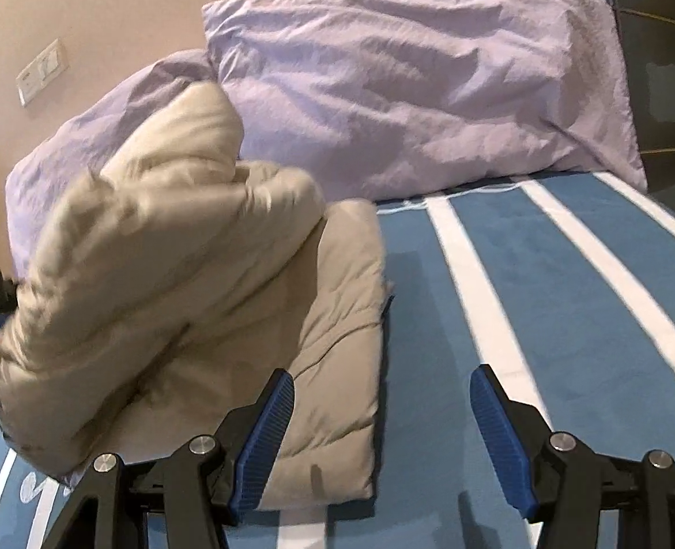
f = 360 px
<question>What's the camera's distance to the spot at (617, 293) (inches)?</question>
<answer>8.5 in</answer>
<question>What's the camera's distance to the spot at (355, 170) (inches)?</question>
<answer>17.3 in</answer>
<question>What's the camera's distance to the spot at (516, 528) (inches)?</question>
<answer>4.8 in</answer>
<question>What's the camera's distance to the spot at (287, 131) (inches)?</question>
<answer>17.0 in</answer>
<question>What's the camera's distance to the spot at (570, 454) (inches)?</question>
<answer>2.4 in</answer>
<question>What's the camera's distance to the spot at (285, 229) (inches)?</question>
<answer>8.2 in</answer>
